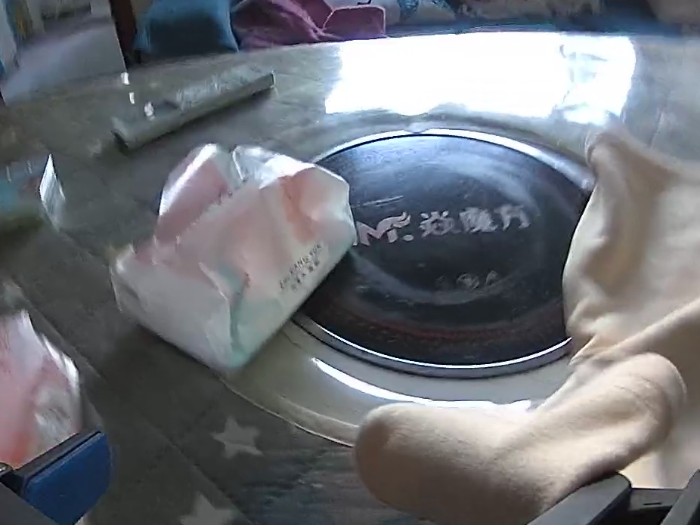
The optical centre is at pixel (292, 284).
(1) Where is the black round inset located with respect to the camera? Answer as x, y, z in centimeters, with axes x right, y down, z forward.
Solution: (9.1, -2.2, 31.8)
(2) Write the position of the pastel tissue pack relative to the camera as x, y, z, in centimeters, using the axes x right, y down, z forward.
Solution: (-2.4, -1.7, 24.6)
